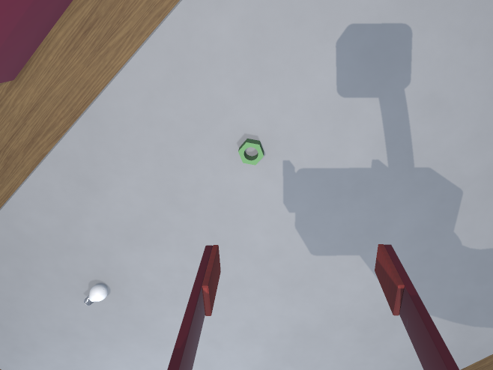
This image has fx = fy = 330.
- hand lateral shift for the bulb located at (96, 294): left: 0.254 m
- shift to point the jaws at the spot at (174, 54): left: 0.113 m; up: 0.068 m
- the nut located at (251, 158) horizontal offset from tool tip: left: 0.036 m
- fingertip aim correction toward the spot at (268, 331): left: 0.016 m; down: 0.339 m
